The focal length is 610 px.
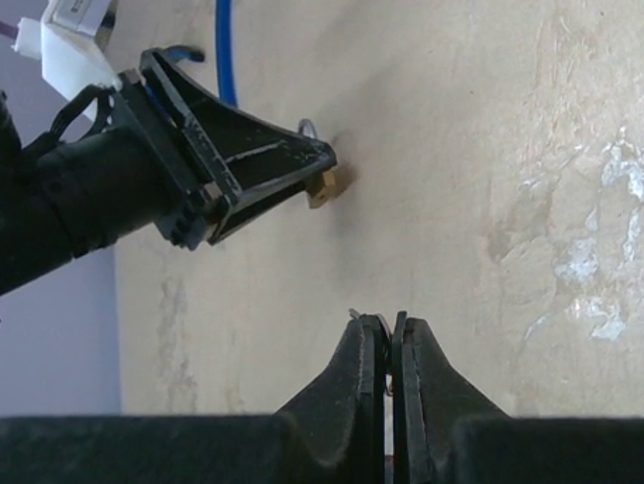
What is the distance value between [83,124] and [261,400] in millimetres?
408

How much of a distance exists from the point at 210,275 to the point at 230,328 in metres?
0.063

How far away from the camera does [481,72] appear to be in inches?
12.33

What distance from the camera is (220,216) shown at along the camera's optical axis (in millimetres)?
349

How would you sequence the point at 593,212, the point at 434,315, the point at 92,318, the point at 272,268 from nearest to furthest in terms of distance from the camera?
1. the point at 593,212
2. the point at 434,315
3. the point at 272,268
4. the point at 92,318

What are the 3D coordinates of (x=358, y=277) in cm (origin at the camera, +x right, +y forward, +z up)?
(2.5, 40.1, -2.3)

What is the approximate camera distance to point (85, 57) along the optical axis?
34.3 centimetres

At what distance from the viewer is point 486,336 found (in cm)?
30.9

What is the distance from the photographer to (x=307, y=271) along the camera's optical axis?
452mm

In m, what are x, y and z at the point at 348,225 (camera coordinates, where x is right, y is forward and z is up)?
(0.019, 0.411, 0.012)

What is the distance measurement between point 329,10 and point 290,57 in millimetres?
56

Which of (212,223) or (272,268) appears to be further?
(272,268)

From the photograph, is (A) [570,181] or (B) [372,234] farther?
(B) [372,234]

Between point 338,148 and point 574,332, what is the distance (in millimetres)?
214

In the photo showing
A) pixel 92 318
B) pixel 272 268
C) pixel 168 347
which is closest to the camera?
pixel 272 268

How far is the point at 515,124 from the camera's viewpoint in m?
0.293

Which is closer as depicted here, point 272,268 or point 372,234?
point 372,234

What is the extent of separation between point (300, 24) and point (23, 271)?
26.8 cm

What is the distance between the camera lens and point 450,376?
0.336 ft

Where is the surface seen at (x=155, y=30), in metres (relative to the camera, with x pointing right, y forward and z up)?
(-0.195, 0.745, 0.252)

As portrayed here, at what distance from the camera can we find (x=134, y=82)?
34.0cm

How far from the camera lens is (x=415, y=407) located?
0.089 meters

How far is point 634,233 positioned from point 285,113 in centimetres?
30.7
